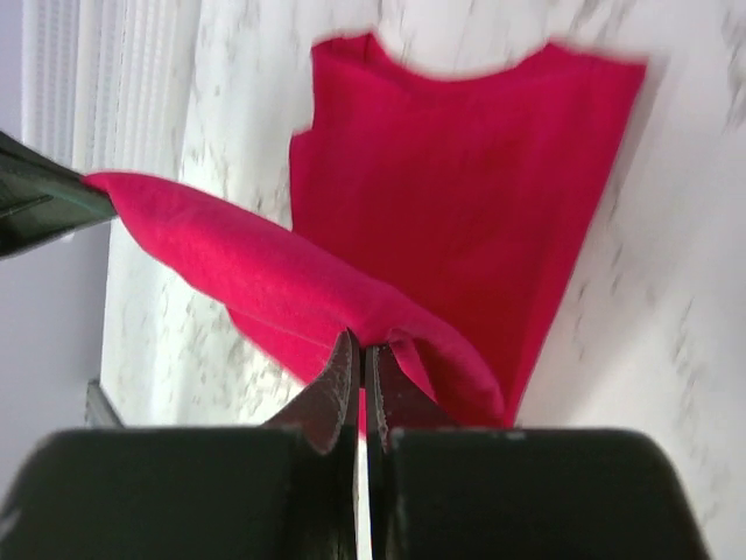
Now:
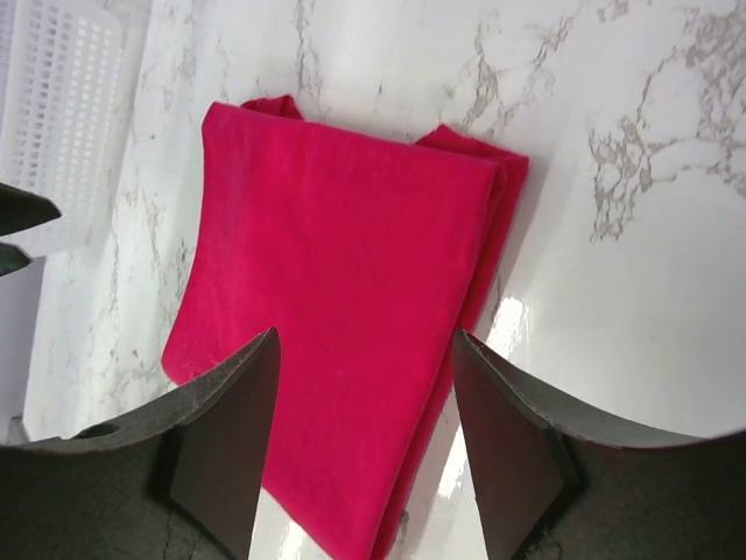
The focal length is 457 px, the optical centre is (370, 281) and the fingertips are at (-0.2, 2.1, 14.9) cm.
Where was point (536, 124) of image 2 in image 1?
[656, 18]
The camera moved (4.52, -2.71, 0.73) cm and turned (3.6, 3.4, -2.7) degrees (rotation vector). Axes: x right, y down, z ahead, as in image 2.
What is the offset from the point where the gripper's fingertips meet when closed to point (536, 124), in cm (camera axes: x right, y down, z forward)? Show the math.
In image 1: (656, 18)
Lens distortion: small
Without the rotation = (656, 18) rotated by (-3.6, -3.4, 2.7) degrees = (622, 75)
Shift in x = 622 - 536 = 86 px
Pixels from centre = 622 - 370 = 252 px
Depth = (focal length * move right - pixels from centre * move ahead) / shift = (457 * 4.52 - 252 * 0.73) / 86 = (2065.64 - 183.96) / 86 = 1881.68 / 86 = 21.9 cm
Right of the camera = (x - centre x) * depth / focal length = (536 - 370) * 21.9 / 457 = 8.0 cm
Down from the camera = (y - centre y) * depth / focal length = (124 - 281) * 21.9 / 457 = -7.5 cm
From the fingertips = (right, down, depth) - fingertips = (8.0, -7.5, 21.9) - (-0.2, 2.1, 14.9) = (8.2, -9.6, 7.0) cm
Between the fingers? no
